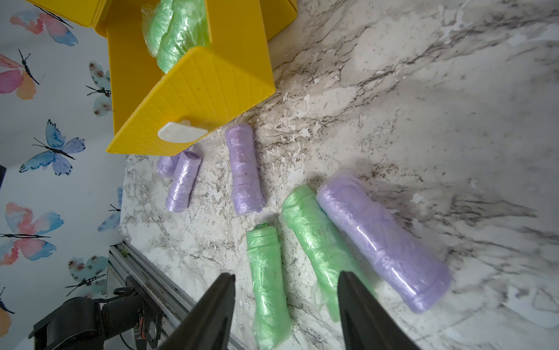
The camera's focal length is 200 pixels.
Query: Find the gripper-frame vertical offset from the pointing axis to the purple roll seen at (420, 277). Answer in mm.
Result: 25 mm down.
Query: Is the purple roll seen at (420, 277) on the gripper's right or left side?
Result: Right.
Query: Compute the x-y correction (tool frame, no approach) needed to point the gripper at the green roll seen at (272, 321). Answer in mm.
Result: 9 mm left; 124 mm down.
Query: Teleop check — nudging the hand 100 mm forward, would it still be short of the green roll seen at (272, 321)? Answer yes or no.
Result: No.
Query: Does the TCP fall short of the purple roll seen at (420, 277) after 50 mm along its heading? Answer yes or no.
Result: No.
